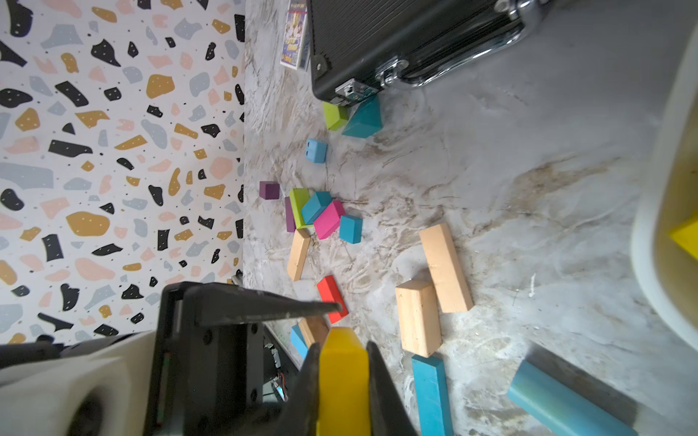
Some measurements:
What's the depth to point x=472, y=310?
8.8 inches.

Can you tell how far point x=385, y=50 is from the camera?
8.0 inches.

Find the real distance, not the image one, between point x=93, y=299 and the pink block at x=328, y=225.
24.5 inches.

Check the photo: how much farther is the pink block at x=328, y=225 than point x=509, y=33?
6.8 inches.

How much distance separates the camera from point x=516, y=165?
7.5 inches.

